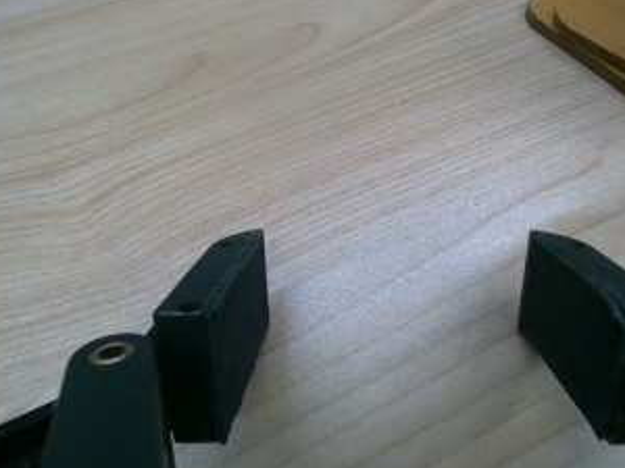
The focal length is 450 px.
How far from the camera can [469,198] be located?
0.122 metres

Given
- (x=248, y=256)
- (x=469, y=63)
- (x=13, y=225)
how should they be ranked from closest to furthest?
(x=248, y=256), (x=13, y=225), (x=469, y=63)

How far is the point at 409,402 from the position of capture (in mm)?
96

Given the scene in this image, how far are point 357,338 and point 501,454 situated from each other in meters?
0.039

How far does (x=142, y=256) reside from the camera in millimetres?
120

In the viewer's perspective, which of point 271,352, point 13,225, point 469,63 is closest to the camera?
point 271,352

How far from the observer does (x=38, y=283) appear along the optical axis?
11.8 cm

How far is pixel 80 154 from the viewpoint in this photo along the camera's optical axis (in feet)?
0.456

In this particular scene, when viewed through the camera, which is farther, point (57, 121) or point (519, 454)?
point (57, 121)

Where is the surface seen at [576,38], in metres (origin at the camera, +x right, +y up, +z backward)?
(0.088, 0.065, -0.144)

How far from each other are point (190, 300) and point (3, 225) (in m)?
0.088

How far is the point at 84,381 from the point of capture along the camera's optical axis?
6.0 centimetres

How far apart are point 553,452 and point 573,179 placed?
74mm

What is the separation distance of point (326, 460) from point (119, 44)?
151mm

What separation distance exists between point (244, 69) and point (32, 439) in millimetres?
123

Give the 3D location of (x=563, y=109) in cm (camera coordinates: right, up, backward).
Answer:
(7.9, 3.9, -13.6)

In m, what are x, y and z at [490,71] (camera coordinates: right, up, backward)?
(0.059, 0.054, -0.146)

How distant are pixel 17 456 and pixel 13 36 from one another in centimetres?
16.0

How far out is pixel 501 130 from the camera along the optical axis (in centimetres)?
13.3

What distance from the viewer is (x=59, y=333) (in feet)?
0.365

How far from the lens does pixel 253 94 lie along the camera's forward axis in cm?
14.7

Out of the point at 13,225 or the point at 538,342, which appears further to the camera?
the point at 13,225

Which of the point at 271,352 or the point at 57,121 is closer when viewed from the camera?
the point at 271,352
